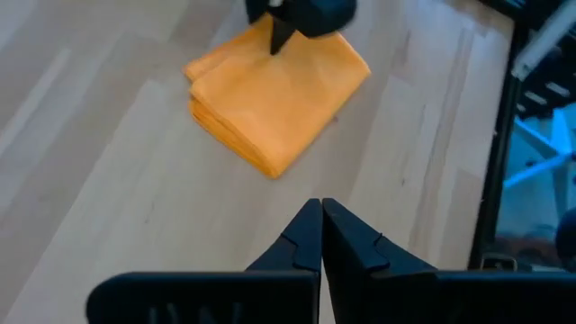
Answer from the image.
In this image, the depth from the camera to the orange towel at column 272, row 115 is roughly 36 centimeters.
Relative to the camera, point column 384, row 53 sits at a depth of 42 centimeters.
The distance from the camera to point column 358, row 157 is 38 centimeters.
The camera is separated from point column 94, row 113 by 32 centimeters.
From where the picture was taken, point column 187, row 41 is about 36 centimeters away.
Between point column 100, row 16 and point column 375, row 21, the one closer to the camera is point column 100, row 16.
